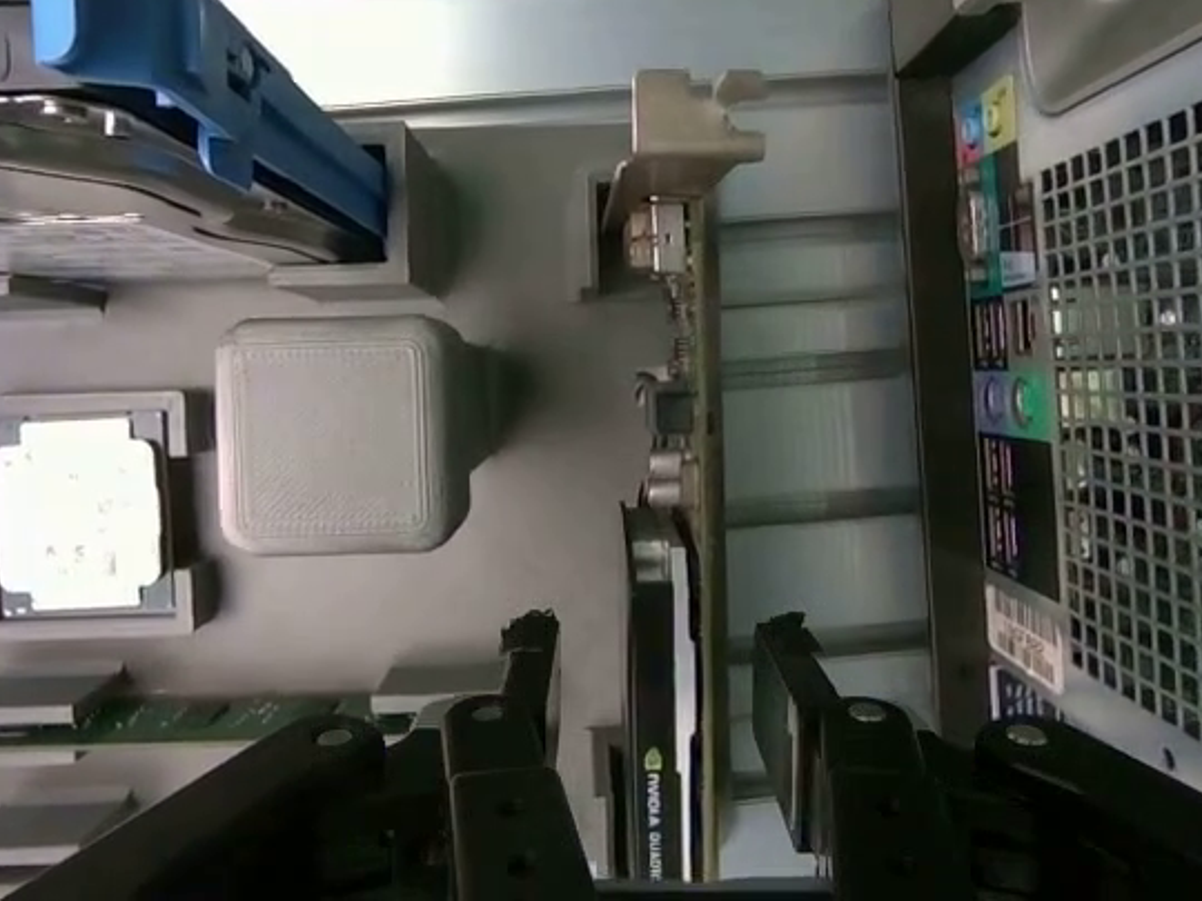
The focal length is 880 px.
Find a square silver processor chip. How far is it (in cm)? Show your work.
Pixel: (76, 506)
Endpoints: (72, 422), (81, 610)
Size in the image = √((81 − 72)² + (610 − 422)²) = 188 px
Real size ≈ 5.0 cm
Depth = focal length × real size ÷ size in the image = 880 × 5.0 ÷ 188 = 23.4 cm
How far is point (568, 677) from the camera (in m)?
0.25
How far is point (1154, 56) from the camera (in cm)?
15.4
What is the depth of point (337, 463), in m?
0.10
